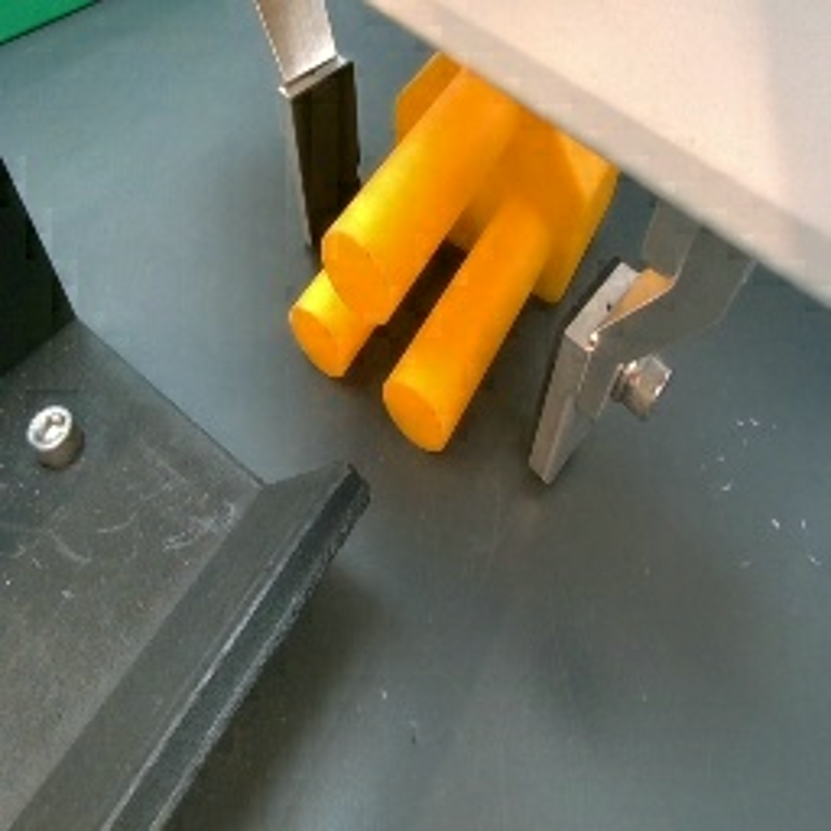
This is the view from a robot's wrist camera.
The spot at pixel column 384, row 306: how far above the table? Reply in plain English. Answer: It's 0.035m up.
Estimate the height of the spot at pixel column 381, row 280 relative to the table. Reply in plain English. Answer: It's 0.041m up.
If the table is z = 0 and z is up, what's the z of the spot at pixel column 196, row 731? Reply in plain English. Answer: It's 0.036m up.
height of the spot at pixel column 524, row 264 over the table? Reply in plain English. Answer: It's 0.020m up.
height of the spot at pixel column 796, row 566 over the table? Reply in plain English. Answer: Its height is 0.000m.
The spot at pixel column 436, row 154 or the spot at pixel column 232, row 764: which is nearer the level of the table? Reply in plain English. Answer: The spot at pixel column 232, row 764 is lower.
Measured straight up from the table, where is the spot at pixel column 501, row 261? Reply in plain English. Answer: Its height is 0.022m.
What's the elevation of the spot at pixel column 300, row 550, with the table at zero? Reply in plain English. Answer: It's 0.037m up.
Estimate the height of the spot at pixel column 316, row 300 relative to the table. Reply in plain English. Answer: It's 0.019m up.
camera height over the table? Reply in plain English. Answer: The camera is at 0.110m.
